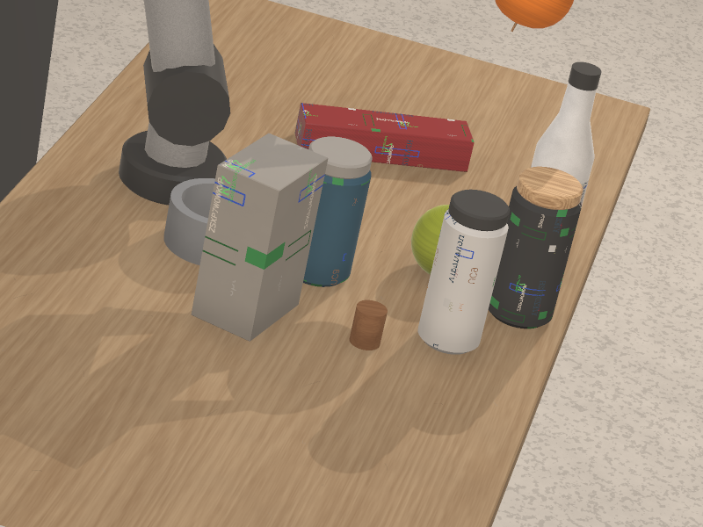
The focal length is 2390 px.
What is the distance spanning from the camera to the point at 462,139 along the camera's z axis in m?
2.62

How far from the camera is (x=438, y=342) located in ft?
7.51

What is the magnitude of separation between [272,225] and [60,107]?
1.86 m

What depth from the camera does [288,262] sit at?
7.415 feet

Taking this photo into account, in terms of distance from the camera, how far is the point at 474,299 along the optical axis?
7.433ft

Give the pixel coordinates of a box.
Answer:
[258,235]

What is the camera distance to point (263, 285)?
87.63 inches

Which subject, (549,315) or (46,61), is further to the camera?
(46,61)

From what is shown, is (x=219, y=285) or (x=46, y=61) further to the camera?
(x=46, y=61)

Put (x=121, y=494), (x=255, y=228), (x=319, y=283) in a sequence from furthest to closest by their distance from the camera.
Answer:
(x=319, y=283), (x=255, y=228), (x=121, y=494)

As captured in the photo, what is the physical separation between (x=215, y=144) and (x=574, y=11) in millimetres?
2286

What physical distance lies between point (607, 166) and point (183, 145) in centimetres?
54.3

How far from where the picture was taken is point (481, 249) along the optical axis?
7.337 ft

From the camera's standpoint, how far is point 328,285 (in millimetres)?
2359

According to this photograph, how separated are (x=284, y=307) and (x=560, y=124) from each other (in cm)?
34.1

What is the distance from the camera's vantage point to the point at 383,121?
2.63 meters

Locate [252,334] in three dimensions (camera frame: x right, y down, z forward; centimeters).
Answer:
(-9.3, 6.7, 224.9)

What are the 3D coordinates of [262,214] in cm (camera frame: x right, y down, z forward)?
(-8.2, -4.5, 219.0)
